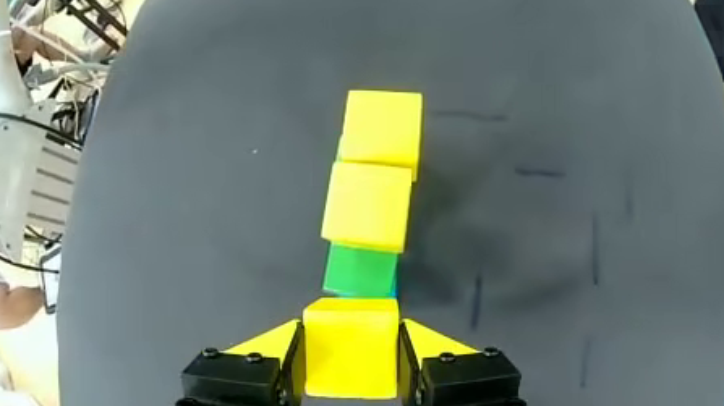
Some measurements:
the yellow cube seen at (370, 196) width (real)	0.029 meters
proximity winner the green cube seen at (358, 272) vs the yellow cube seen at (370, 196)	the yellow cube
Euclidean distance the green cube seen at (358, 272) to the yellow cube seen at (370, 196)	0.041 meters
